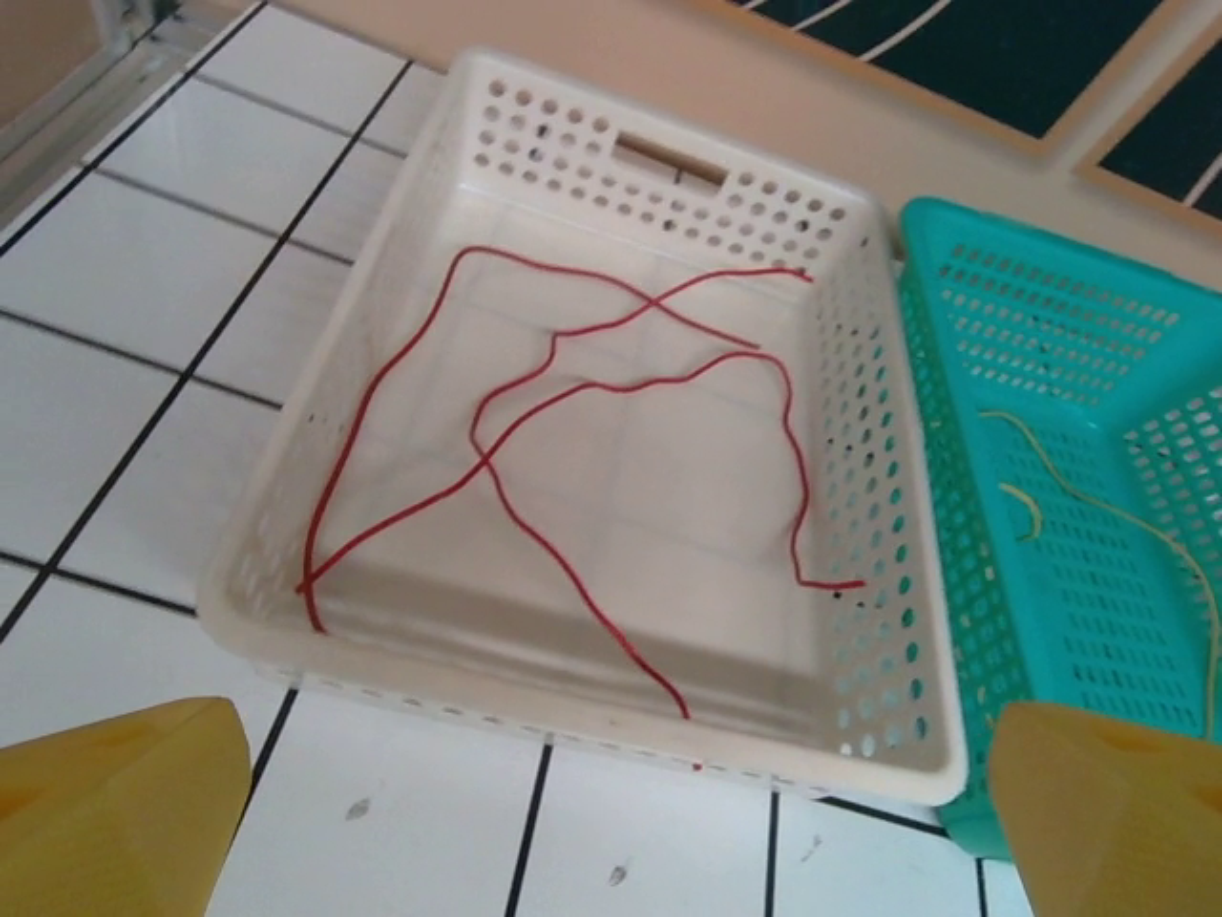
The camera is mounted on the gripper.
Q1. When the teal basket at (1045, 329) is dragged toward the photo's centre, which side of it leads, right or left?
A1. left

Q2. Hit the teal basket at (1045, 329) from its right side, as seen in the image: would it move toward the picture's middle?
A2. yes

